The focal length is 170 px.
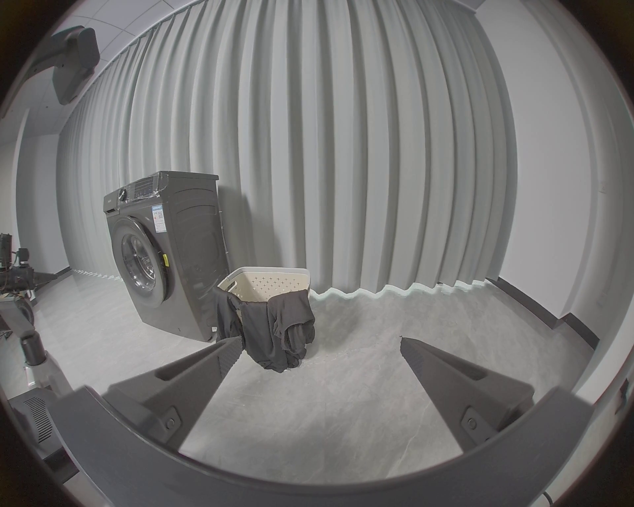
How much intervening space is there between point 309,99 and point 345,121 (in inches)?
10.12

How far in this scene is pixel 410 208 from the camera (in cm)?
100.3

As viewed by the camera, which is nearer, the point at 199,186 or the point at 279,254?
the point at 199,186

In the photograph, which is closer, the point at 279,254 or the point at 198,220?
the point at 198,220

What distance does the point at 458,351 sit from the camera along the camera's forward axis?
632 mm

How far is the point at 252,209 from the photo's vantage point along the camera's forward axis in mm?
999

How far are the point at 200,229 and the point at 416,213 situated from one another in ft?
4.044

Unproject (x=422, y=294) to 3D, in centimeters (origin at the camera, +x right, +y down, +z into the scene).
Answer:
(77.7, 30.7, 114.1)

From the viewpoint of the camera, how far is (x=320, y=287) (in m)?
1.164

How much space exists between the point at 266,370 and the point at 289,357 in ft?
0.404

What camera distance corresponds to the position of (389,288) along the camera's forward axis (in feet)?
4.038

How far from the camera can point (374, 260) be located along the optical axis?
43.56 inches

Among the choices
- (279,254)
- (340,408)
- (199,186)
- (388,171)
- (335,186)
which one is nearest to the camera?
(340,408)

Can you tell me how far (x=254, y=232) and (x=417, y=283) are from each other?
1248mm

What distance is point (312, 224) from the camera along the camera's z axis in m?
1.054

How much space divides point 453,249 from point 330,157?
1082mm

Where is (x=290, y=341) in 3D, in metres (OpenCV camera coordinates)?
(-0.094, 0.305, 0.553)

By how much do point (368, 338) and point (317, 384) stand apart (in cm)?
35.3

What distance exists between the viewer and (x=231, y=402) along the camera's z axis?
0.479 m

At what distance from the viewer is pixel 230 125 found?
2.828 ft

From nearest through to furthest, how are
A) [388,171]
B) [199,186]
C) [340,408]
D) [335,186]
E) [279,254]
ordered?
1. [340,408]
2. [199,186]
3. [388,171]
4. [335,186]
5. [279,254]

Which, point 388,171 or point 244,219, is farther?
point 244,219

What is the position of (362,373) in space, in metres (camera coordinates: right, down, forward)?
(0.186, 0.502, 0.617)
